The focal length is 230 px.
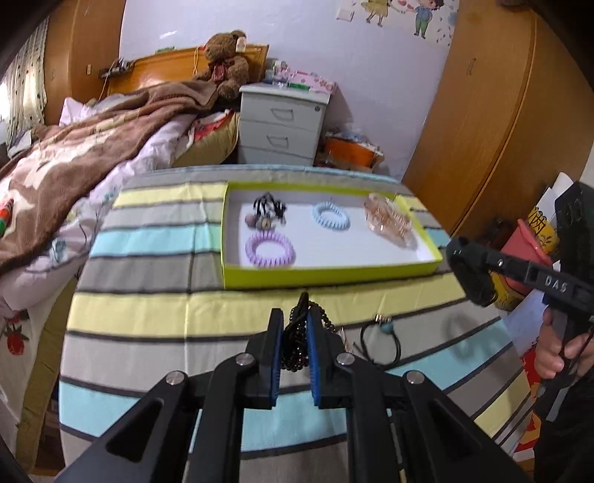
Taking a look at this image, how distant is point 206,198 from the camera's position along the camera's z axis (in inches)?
12.35

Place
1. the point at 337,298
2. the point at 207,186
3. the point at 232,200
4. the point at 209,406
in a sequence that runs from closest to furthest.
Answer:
1. the point at 209,406
2. the point at 337,298
3. the point at 232,200
4. the point at 207,186

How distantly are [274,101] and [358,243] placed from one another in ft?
2.853

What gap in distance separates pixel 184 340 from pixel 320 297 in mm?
140

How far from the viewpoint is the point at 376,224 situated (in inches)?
12.45

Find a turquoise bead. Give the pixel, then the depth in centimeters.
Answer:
(386, 329), 21.2 centimeters

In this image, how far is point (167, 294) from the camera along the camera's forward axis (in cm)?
20.1

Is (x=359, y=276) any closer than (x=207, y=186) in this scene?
Yes

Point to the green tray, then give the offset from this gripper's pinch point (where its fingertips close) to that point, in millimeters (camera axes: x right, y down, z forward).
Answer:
[238, 277], offset (-51, -15, 76)

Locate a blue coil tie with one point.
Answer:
[330, 216]

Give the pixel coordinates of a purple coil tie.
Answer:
(270, 249)

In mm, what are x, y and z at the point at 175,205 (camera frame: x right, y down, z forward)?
(-171, -72, 293)

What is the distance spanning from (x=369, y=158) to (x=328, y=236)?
1.101m

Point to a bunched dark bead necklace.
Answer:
(297, 334)

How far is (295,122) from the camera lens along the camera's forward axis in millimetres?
898

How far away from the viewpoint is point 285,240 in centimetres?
26.7

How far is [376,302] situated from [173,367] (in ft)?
0.708

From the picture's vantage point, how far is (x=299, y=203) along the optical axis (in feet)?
1.098

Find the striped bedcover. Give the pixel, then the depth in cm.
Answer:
(148, 312), 18.3 cm

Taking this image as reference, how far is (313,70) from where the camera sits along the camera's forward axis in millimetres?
1039

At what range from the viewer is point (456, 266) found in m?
0.141

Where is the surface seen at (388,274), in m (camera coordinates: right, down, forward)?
(0.111, 0.022, 0.252)

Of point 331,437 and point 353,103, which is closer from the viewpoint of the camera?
point 331,437
